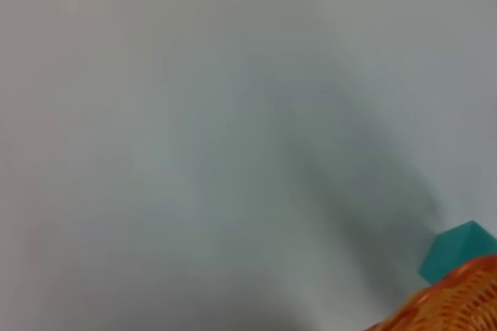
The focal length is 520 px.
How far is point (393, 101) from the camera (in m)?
0.351
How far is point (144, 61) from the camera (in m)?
0.322
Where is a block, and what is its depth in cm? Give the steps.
Pixel: (458, 250)
Edges: (420, 266), (488, 233)
Size in pixels = √((488 − 420)² + (266 − 233)²) = 76 px
True size ≈ 4.6 cm
Distance = focal length × true size ÷ size in pixels = 520 × 4.6 ÷ 76 = 31.5 cm
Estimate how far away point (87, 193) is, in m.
0.303
